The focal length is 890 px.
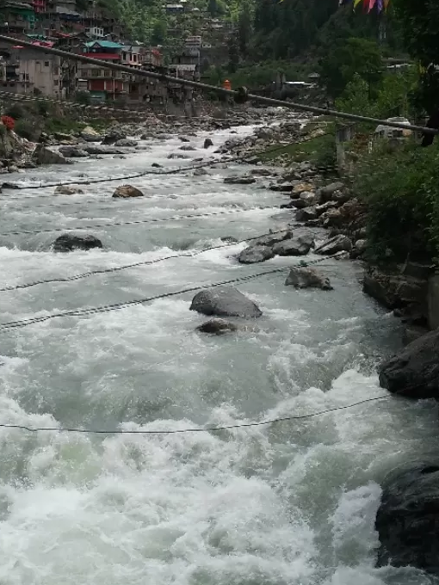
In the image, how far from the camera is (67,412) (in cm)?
1306

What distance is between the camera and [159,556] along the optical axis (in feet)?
32.3

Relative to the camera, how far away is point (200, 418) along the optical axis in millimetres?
13088

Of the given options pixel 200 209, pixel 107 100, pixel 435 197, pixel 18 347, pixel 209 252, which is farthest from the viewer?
pixel 107 100

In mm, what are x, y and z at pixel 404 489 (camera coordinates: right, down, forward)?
(2030, 2123, 10335)

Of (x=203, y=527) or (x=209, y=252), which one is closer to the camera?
(x=203, y=527)

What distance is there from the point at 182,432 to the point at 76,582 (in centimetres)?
353

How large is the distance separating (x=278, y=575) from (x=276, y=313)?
869 centimetres

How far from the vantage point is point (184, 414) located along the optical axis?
1316 cm

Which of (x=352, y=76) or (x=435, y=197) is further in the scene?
(x=352, y=76)

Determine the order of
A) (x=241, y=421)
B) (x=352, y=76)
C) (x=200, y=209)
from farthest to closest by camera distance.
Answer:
(x=352, y=76) > (x=200, y=209) > (x=241, y=421)

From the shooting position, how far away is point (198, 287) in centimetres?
1992

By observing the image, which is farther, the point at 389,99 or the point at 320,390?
the point at 389,99

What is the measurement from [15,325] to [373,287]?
7.47 meters

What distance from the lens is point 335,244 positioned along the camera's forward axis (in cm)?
2364

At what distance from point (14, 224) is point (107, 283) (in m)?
7.73

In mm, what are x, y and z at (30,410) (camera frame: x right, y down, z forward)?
(-2694, 1650, 13066)

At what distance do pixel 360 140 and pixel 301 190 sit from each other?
115 inches

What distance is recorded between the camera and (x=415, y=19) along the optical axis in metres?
13.3

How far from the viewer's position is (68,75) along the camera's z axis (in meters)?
68.3

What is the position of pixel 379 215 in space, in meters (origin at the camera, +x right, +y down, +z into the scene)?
(3.33, -1.62, 18.70)

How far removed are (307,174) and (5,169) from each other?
13.8 metres

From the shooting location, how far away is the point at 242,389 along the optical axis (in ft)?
46.0
